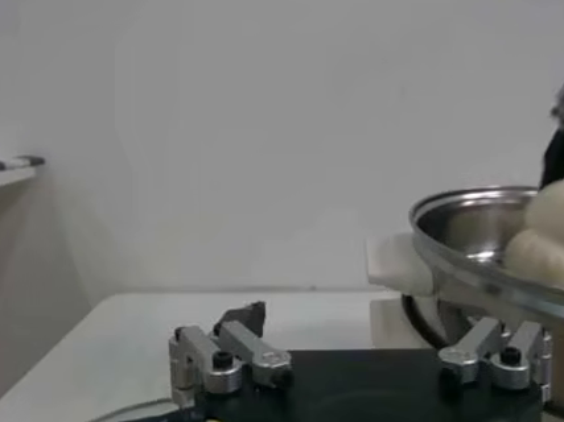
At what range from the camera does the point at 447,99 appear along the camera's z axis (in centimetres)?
62.2

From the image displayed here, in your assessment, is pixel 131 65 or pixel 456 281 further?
pixel 131 65

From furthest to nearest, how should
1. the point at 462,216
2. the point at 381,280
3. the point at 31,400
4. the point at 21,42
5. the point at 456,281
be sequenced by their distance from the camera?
the point at 21,42 → the point at 31,400 → the point at 462,216 → the point at 381,280 → the point at 456,281

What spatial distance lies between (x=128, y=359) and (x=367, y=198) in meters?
0.40

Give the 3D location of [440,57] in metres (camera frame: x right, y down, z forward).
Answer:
(0.232, -0.225, 0.609)

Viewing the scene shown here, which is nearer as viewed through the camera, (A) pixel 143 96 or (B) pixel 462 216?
(B) pixel 462 216

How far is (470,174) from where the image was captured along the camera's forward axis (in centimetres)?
64.7

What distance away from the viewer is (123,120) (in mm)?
678

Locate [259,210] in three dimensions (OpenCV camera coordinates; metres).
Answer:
(-0.033, -0.001, 0.693)

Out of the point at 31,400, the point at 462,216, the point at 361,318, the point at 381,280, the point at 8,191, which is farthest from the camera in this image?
the point at 8,191

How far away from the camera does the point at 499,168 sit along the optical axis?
25.22 inches

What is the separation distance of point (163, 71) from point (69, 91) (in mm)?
144

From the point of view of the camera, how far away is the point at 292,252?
705 millimetres

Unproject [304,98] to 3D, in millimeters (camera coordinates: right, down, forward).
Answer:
(35, -167, 643)

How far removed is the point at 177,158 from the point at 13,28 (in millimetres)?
289

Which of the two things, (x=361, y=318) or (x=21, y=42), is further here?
(x=21, y=42)

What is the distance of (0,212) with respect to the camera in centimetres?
73.3

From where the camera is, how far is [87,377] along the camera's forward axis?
0.52m

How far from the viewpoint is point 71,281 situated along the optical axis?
29.55 inches

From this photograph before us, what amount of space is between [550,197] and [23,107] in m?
0.71

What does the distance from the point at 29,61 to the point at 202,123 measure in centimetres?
26.2

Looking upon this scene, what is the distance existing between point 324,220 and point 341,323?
16.4cm

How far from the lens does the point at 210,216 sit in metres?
0.70
